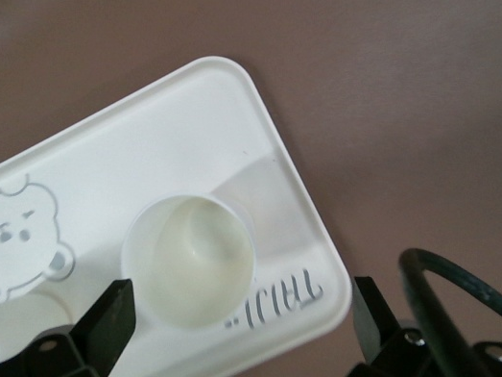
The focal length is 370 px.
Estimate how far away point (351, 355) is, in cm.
27.7
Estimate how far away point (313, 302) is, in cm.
27.7
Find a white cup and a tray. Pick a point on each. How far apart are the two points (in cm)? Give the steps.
White cup: at (189, 247), depth ≈ 28.7 cm
Tray: at (46, 217), depth ≈ 29.7 cm
Difference across the image ≈ 12.0 cm
Depth difference = 29.7 − 28.7 = 1.0 cm
Total distance = √(difference across the image² + depth difference²) = √(12.0² + 1.0²) = 12.0 cm
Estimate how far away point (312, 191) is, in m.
0.283
